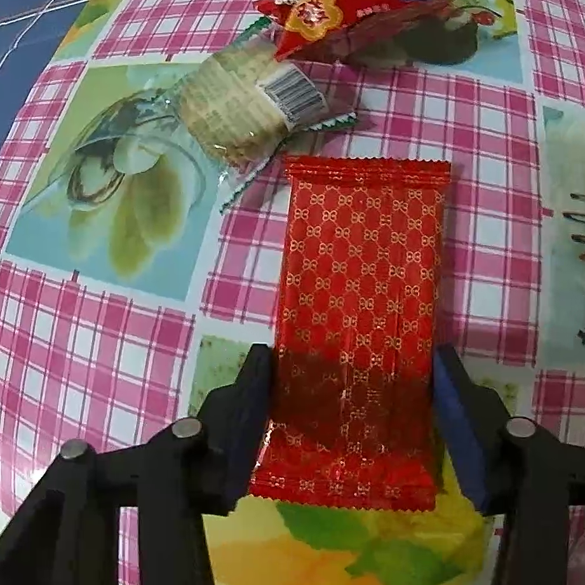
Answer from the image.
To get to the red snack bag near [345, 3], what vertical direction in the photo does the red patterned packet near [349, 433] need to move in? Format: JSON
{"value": "up"}
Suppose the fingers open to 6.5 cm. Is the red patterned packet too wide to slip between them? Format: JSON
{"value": false}
